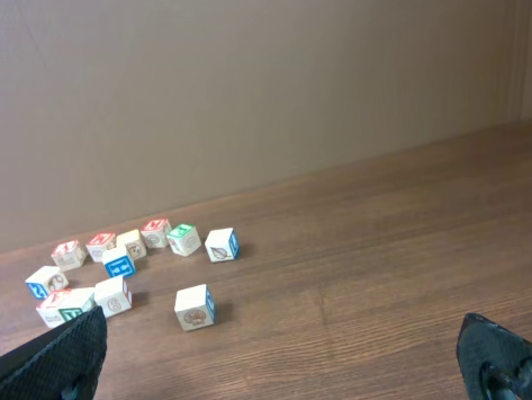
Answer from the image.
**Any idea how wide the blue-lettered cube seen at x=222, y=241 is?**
Approximately 0.038 m.

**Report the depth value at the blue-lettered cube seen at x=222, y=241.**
It's roughly 0.444 m from the lens.

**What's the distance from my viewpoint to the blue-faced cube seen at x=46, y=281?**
0.454 m or so.

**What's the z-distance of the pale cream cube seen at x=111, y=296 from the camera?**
Looks like 0.395 m.

